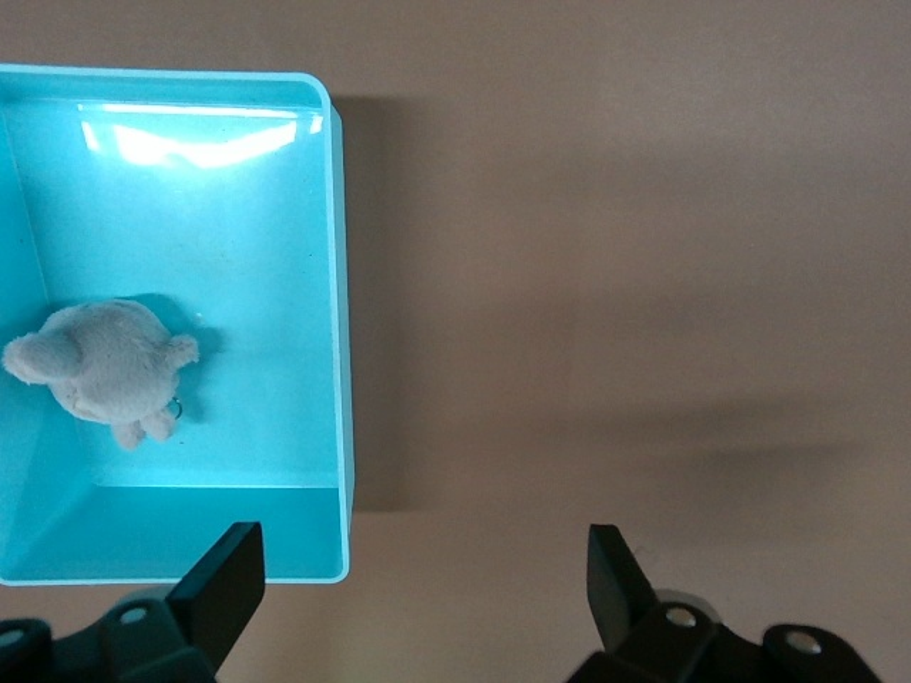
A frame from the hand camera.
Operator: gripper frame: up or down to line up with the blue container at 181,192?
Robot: up
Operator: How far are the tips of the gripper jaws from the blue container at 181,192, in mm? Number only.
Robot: 332
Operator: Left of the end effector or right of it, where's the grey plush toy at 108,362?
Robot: left
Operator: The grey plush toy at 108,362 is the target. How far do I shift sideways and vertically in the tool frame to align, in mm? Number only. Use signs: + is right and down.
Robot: [-214, -37]
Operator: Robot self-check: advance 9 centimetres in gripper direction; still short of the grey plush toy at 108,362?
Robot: yes
